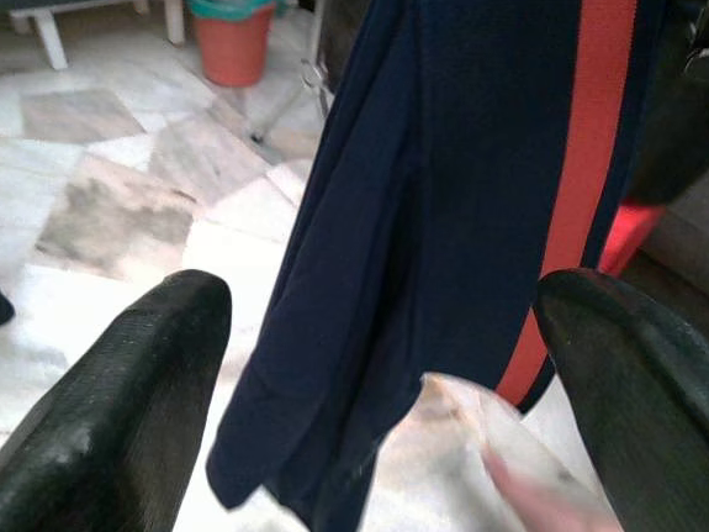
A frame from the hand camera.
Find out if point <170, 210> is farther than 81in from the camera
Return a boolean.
False
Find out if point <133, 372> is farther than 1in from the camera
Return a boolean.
True
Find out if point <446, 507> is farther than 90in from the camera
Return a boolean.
False
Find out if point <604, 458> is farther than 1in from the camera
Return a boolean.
True
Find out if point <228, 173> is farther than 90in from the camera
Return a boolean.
False
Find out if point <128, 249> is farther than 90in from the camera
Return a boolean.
False
